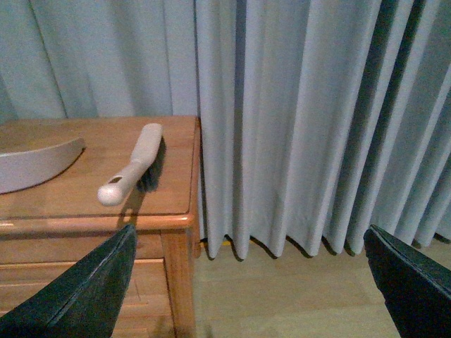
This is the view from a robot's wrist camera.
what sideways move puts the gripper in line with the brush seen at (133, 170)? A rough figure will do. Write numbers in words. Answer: One hundred twenty-six millimetres to the left.
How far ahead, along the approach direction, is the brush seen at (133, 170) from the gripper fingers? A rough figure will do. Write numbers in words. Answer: Two hundred thirty-five millimetres.
